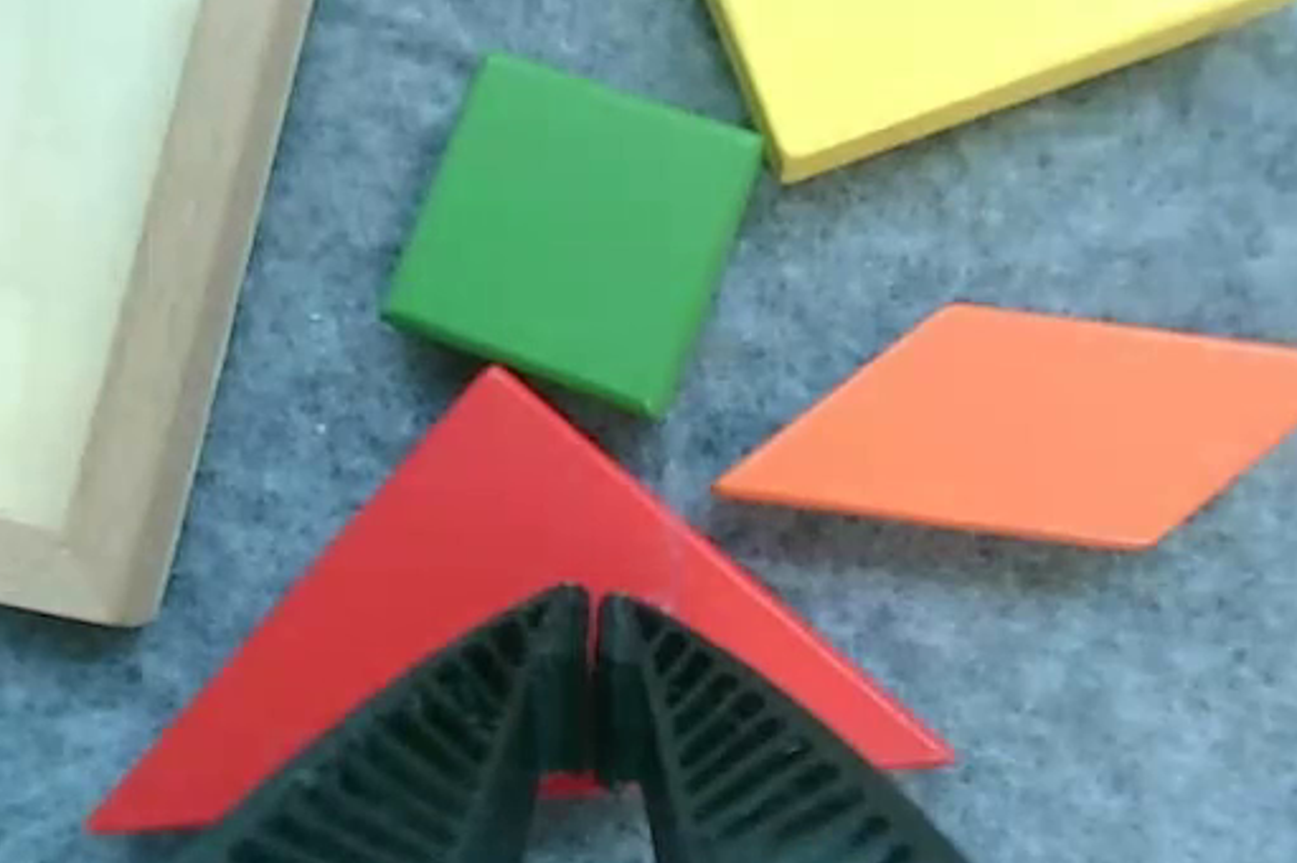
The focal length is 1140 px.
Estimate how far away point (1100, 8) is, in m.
0.136
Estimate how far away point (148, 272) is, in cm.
13.3
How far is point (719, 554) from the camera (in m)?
0.129
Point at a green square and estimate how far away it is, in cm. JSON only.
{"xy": [564, 257], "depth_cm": 13.2}
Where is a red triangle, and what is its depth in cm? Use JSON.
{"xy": [503, 506], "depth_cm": 12.9}
